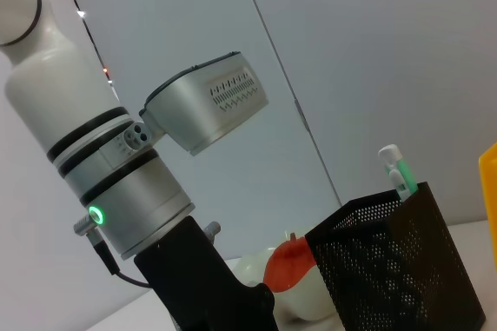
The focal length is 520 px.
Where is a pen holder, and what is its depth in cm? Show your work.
Location: (389, 263)
Endpoints: (334, 301), (455, 249)
Span in pixels = √((455 − 334)² + (301 − 249)²) = 132 px
True span ≈ 9.6 cm
Distance from the camera = focal length × true span ÷ span in pixels = 520 × 9.6 ÷ 132 = 37.8 cm
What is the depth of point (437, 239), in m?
0.376
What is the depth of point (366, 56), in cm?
65.0
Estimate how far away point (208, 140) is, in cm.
34.7
